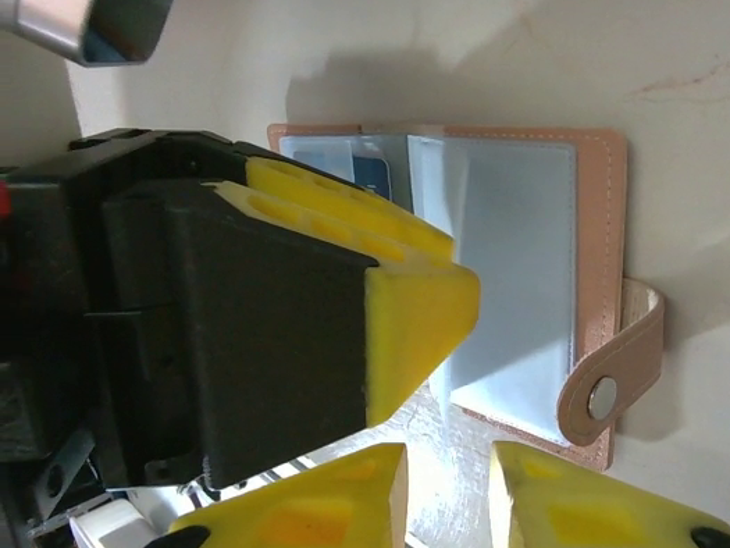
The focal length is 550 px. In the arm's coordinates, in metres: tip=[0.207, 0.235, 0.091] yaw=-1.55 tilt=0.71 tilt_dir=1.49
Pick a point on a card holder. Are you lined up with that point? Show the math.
Card holder: at (561, 353)
Where the gripper would land if lowered straight down: (561, 377)
Gap right in the image ≈ -0.017 m
Gap up in the image ≈ -0.016 m (measured in the arm's xy plane; from this camera angle, the point appears above the landing spot)
Image right, in the arm's axes = (cos(yaw), sin(yaw)) = (cos(-1.55), sin(-1.55)) = (0.021, -1.000)
Image up, in the arm's axes = (-sin(yaw), cos(yaw)) = (1.000, 0.021)
Move = gap right × image right + gap up × image up = -0.017 × (0.021, -1.000) + (-0.016) × (1.000, 0.021) = (-0.016, 0.017) m
New position = tip + move = (0.207, 0.235) + (-0.016, 0.017) = (0.191, 0.252) m
Distance to move = √((-0.016)² + 0.017²) = 0.023 m
Lined up (within 0.02 m)? 0.023 ≥ 0.02, so no
